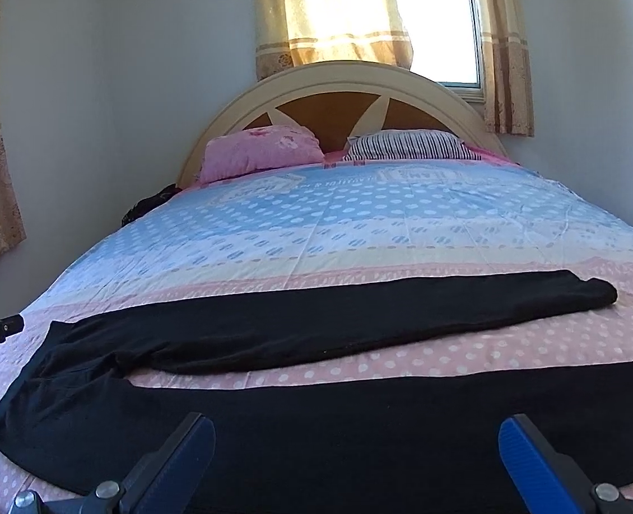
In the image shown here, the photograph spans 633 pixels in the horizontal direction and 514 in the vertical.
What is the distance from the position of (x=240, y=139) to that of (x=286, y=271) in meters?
1.225

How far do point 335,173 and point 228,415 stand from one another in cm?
113.0

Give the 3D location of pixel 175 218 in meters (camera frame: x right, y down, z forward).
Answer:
(-0.460, -0.137, 1.060)

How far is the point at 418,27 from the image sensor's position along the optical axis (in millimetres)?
1655

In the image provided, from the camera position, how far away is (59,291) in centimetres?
68.3

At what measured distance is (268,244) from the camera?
2.181ft

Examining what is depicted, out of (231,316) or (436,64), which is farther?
(436,64)

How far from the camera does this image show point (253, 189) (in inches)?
48.65

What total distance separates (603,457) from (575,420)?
41mm

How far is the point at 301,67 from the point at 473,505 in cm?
199.4

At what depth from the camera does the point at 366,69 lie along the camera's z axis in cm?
168.7

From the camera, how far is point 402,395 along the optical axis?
25.5 cm

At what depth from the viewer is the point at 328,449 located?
22.3 cm

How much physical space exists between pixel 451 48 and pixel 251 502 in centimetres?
223.0

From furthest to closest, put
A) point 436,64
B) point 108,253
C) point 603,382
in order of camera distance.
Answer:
point 436,64 → point 108,253 → point 603,382

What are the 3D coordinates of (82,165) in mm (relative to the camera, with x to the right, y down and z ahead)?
(-1443, -628, 1730)

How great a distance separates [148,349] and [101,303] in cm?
29.2

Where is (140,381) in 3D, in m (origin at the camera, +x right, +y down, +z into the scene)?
(-0.205, 0.132, 0.341)

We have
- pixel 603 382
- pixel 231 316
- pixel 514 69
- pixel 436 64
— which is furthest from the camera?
pixel 436 64

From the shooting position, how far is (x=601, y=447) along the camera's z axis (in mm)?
159

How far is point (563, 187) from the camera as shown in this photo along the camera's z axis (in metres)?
1.024

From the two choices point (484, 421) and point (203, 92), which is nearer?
point (484, 421)

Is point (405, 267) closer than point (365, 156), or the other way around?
point (405, 267)
